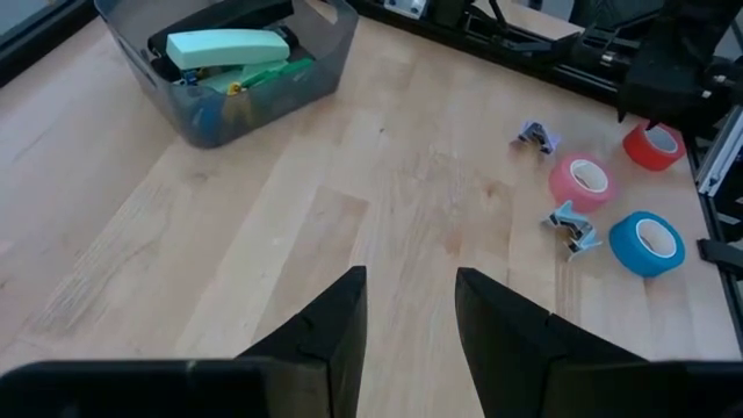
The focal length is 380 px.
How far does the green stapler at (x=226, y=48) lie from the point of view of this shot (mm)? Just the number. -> 341
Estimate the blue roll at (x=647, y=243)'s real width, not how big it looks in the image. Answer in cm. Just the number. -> 6.5
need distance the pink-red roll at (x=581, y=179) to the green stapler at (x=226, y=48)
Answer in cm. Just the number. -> 37.6
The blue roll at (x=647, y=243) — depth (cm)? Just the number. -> 36.5
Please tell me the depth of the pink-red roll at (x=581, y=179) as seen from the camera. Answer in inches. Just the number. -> 15.6
